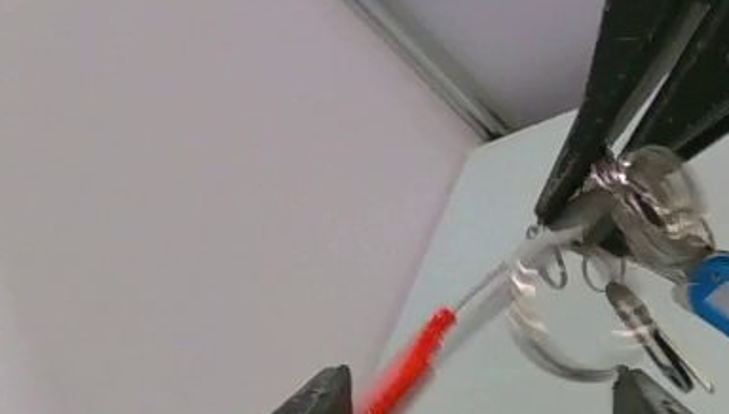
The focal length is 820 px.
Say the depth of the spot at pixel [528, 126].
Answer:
About 1019mm
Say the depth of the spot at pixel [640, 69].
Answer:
About 189mm
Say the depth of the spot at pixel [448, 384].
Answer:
About 746mm
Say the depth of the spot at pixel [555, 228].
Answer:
About 222mm
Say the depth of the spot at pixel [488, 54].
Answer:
About 956mm
